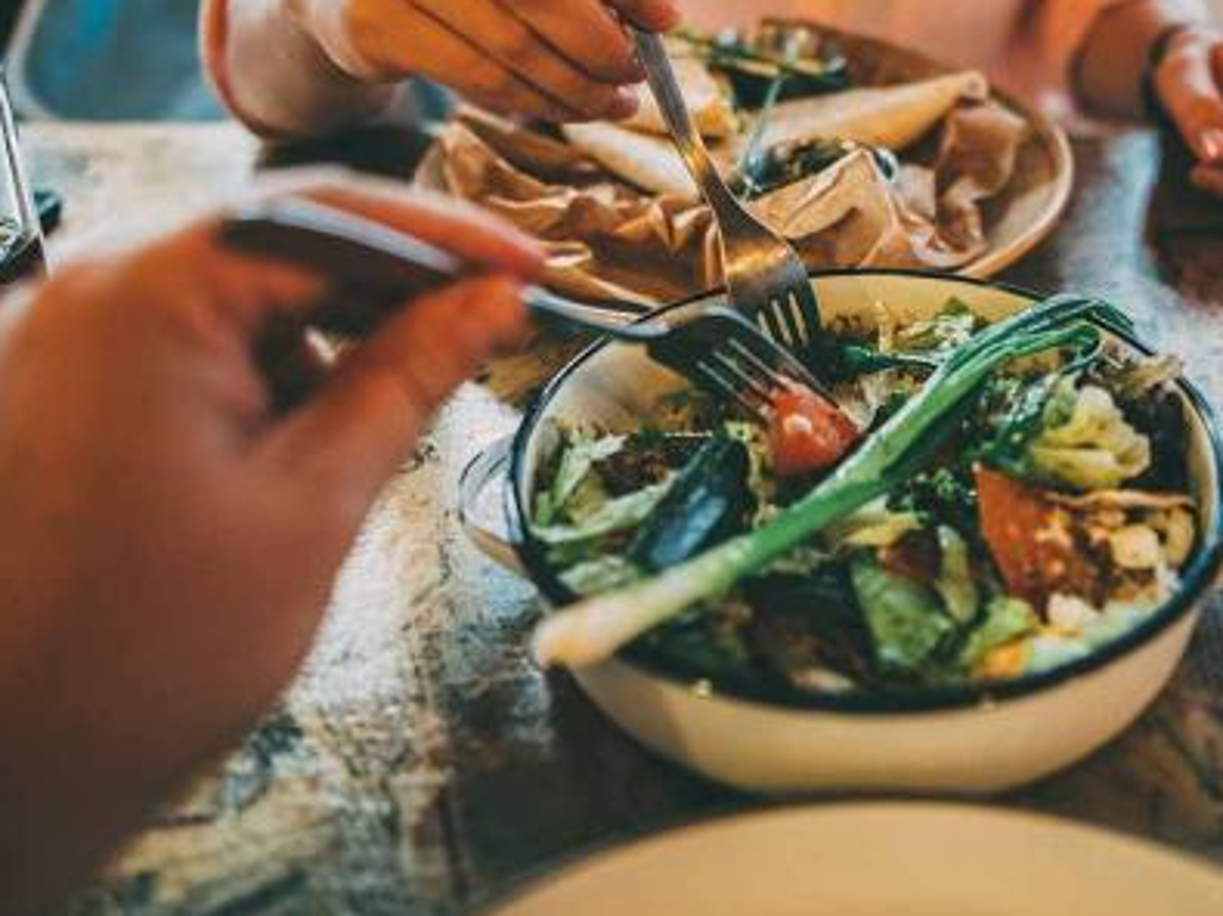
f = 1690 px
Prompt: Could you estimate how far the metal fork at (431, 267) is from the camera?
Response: I'd say 40.2 centimetres.

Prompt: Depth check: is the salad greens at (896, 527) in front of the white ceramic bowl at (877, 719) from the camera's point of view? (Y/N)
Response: N.

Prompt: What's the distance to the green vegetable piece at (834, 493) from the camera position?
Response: The depth is 48.4 centimetres.

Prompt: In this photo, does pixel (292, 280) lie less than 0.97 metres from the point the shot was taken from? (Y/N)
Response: Y.

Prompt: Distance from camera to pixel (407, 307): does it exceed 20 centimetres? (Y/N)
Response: Y.

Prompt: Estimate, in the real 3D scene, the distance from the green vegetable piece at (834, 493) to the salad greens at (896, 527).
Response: Close to 2.7 centimetres.

